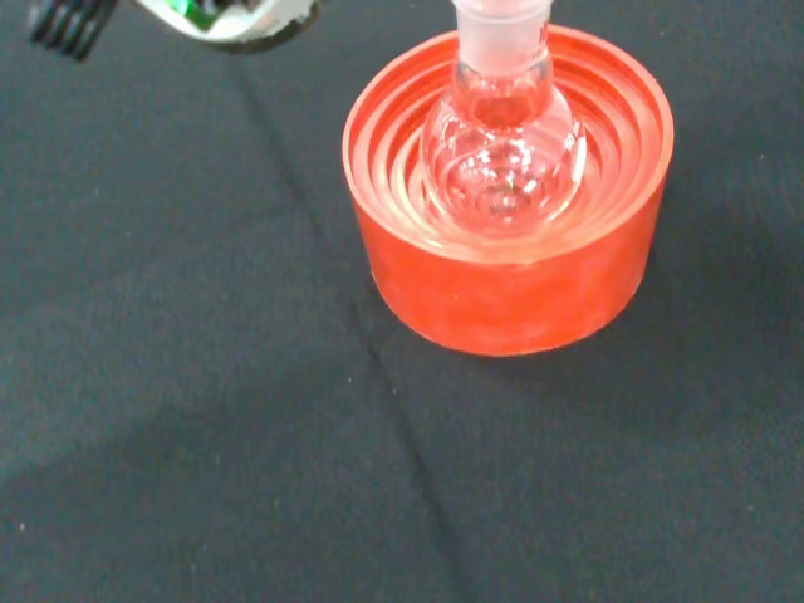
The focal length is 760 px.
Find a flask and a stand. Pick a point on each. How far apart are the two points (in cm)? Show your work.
Flask: pixel (503, 140), depth ≈ 21.4 cm
Stand: pixel (508, 275), depth ≈ 20.1 cm
Difference in the image plane ≈ 3.8 cm
Depth difference = 21.4 - 20.1 = 1.3 cm
Straight-line distance = √(difference in the image plane² + depth difference²) = √(3.8² + 1.3²) = 4.0 cm
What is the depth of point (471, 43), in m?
0.20
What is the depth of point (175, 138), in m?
0.31
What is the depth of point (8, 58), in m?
0.36
